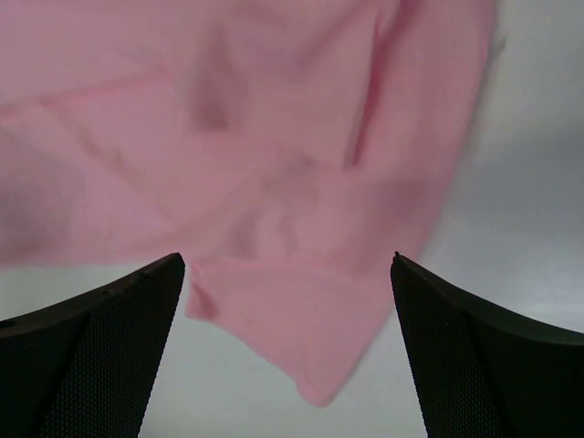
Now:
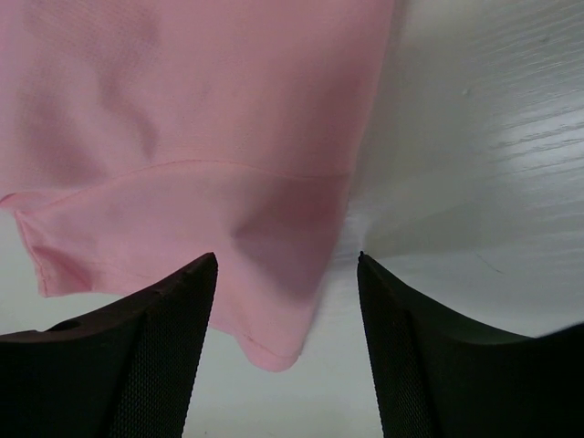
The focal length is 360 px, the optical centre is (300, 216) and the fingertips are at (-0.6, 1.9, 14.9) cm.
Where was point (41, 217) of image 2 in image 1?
[207, 269]
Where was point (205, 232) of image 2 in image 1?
[299, 305]
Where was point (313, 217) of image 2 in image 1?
[367, 314]
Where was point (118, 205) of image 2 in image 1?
[254, 277]
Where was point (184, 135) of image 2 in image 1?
[311, 252]
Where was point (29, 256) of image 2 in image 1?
[188, 289]
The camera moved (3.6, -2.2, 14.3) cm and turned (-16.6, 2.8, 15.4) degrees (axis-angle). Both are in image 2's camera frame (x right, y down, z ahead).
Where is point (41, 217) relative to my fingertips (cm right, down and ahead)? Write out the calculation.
Same point in image 1: (207, 269)
Lens distortion: small
With the camera's turn undone = (207, 269) rotated by (16.6, -2.8, -15.4) degrees = (193, 191)
Parallax in x = 193 - 41 = 152 px
Pixels from centre = 193 - 300 = -107 px
Depth = (focal length * move right - pixels from centre * move ahead) / parallax = (360 * 3.6 - (-107) * 14.3) / 152 = (1296 - (-1530.1)) / 152 = 2826.1 / 152 = 18.6 cm
Right of the camera ~ -13.6 cm
Down from the camera ~ 0.1 cm
From the fingertips = (right, down, depth) - fingertips = (-13.6, 0.1, 18.6) - (-0.6, 1.9, 14.9) = (-13.0, -1.8, 3.7) cm
Would the fingertips close on that exact spot? no
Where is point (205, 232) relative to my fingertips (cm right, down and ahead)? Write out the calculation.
Same point in image 1: (299, 305)
Lens distortion: small
With the camera's turn undone = (299, 305) rotated by (16.6, -2.8, -15.4) degrees = (291, 200)
Parallax in x = 291 - 205 = 86 px
Pixels from centre = 291 - 300 = -9 px
Depth = (focal length * move right - pixels from centre * move ahead) / parallax = (360 * 3.6 - (-9) * 14.3) / 86 = (1296 - (-128.7)) / 86 = 1424.7 / 86 = 16.6 cm
Right of the camera = (x - centre x) * depth / focal length = (205 - 300) * 16.6 / 360 = -4.4 cm
Down from the camera = (y - centre y) * depth / focal length = (232 - 216) * 16.6 / 360 = 0.7 cm
From the fingertips = (right, down, depth) - fingertips = (-4.4, 0.7, 16.6) - (-0.6, 1.9, 14.9) = (-3.8, -1.2, 1.7) cm
Would the fingertips close on that exact spot? no
